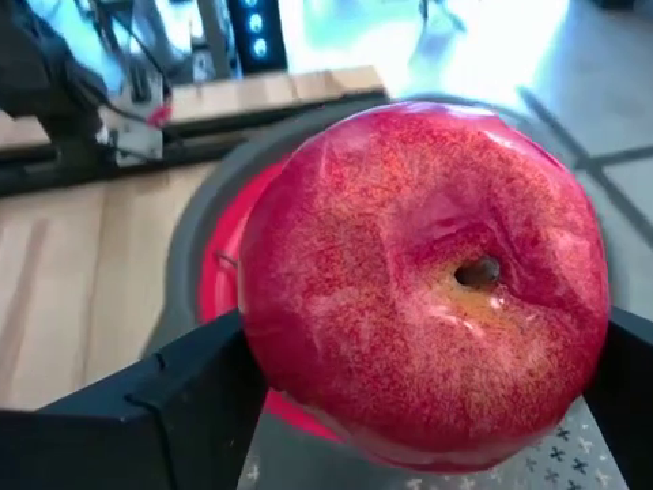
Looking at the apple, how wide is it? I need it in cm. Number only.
7.0
